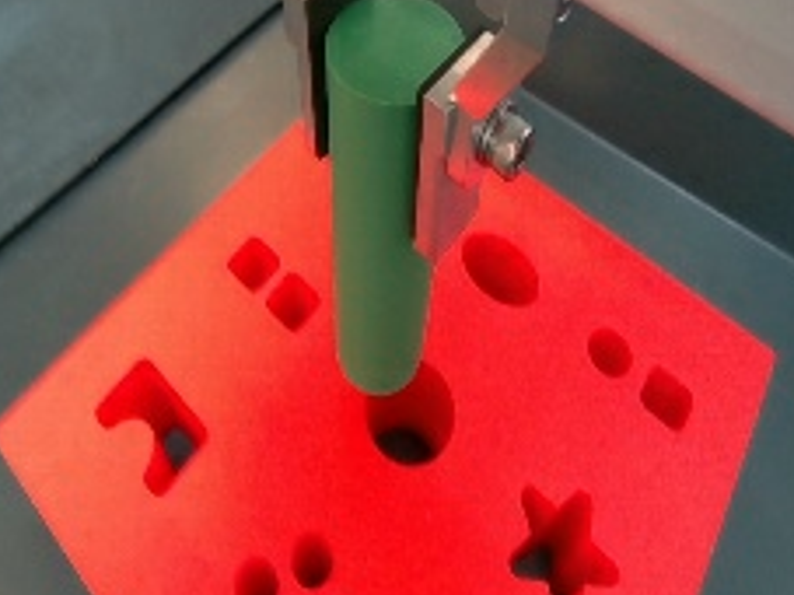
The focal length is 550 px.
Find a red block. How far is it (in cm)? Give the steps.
Location: (522, 537)
Edge pixels: (29, 393), (717, 522)
Span in pixels = √((717 - 29)² + (522 - 393)²) = 700 px
True span ≈ 26.4 cm
Distance = focal length × true span / span in pixels = 550 × 26.4 / 700 = 20.7 cm
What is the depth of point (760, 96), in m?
0.064
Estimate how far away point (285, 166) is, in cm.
27.4
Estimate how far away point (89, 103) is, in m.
0.332
